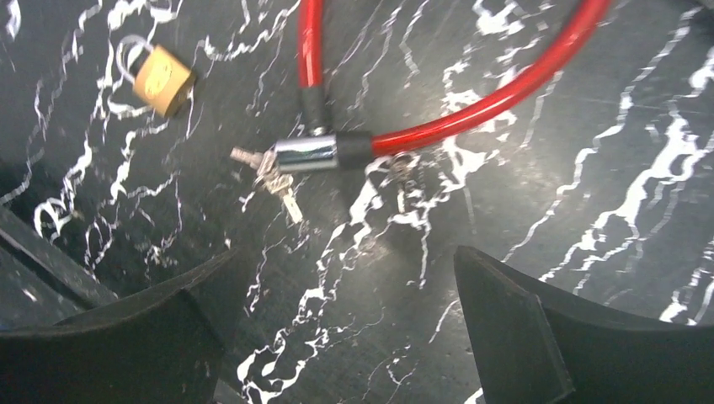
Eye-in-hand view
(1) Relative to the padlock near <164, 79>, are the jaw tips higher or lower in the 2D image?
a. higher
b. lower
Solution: b
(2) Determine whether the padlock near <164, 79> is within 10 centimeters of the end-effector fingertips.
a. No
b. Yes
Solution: a
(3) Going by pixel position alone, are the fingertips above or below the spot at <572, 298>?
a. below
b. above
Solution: b
